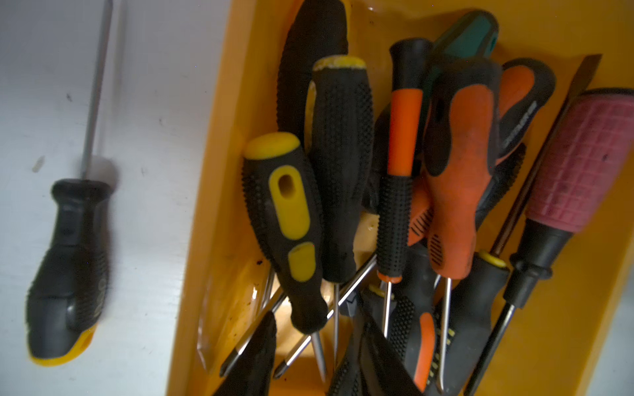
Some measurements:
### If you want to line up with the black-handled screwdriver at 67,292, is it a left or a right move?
Left.

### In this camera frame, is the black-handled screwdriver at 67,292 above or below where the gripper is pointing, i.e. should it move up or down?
Up.

